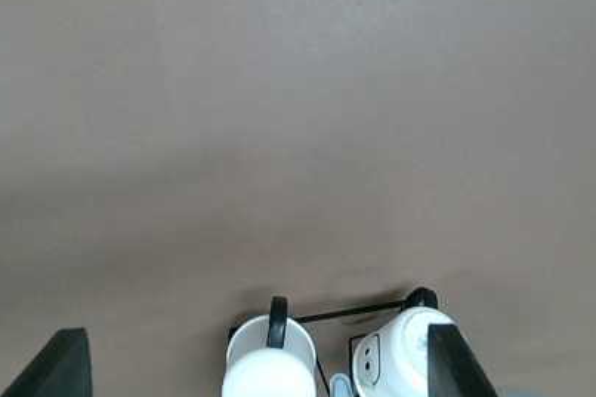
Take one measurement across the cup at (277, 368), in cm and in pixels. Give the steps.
Actual size ~ 8.2 cm
Edges: (227, 368), (314, 368)
Apparent size = 314 - 227 = 87 px
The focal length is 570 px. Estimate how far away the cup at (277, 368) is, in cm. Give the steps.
Distance from the camera = focal length * actual size / apparent size = 570 * 8.2 / 87 = 53.7 cm
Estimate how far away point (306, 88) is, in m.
0.617
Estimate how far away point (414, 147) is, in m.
0.628
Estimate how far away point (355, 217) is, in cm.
63.4
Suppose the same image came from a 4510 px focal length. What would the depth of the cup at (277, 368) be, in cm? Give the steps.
Distance from the camera = focal length * actual size / apparent size = 4510 * 8.2 / 87 = 425.1 cm
